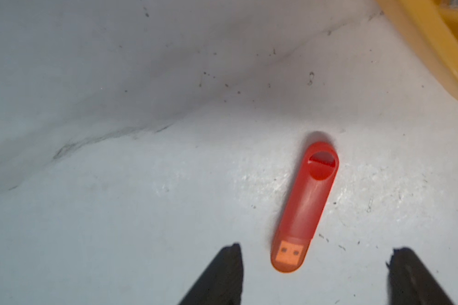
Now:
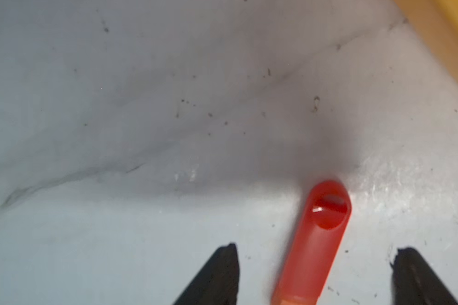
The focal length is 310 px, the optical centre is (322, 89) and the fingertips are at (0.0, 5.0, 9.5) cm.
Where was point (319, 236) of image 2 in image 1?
[312, 187]
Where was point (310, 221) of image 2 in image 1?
[305, 173]
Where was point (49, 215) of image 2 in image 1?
[91, 166]
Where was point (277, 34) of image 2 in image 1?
[281, 21]
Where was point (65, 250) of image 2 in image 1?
[102, 198]
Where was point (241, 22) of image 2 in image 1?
[252, 11]
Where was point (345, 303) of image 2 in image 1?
[334, 249]
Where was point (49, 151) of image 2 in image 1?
[94, 112]
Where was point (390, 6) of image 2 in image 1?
[369, 1]
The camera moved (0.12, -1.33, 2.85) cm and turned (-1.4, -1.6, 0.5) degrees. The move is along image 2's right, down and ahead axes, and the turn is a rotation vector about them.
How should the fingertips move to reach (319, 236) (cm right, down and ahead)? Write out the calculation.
Same point in image 1: (312, 187)
Lens distortion: small
Without the rotation = (312, 187) rotated by (1.4, 1.6, -0.5) degrees = (322, 179)
Parallax in y = 179 - 236 = -57 px
Pixels from centre = 179 - 89 = 90 px
Depth = (focal length * move down - pixels from centre * move ahead) / parallax = (310 * (-1.33) - 90 * 2.85) / (-57) = (-412.3 - 256.5) / (-57) = -668.8 / (-57) = 11.7 cm
Right of the camera ~ -0.1 cm
Down from the camera ~ 5.2 cm
From the fingertips = (right, down, depth) - fingertips = (-0.1, 5.2, 11.7) - (0.0, 5.0, 9.5) = (-0.1, 0.2, 2.2) cm
Between the fingers? no
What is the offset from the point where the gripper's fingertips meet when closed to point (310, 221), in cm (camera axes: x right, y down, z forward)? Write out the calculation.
Same point in image 1: (305, 173)
Lens distortion: small
Without the rotation = (305, 173) rotated by (1.4, 1.6, -0.5) degrees = (314, 165)
Parallax in y = 165 - 221 = -56 px
Pixels from centre = 165 - 89 = 76 px
Depth = (focal length * move down - pixels from centre * move ahead) / parallax = (310 * (-1.33) - 76 * 2.85) / (-56) = (-412.3 - 216.6) / (-56) = -628.9 / (-56) = 11.2 cm
Right of the camera ~ -0.4 cm
Down from the camera ~ 4.5 cm
From the fingertips = (right, down, depth) - fingertips = (-0.4, 4.5, 11.2) - (0.0, 5.0, 9.5) = (-0.4, -0.5, 1.7) cm
Between the fingers? no
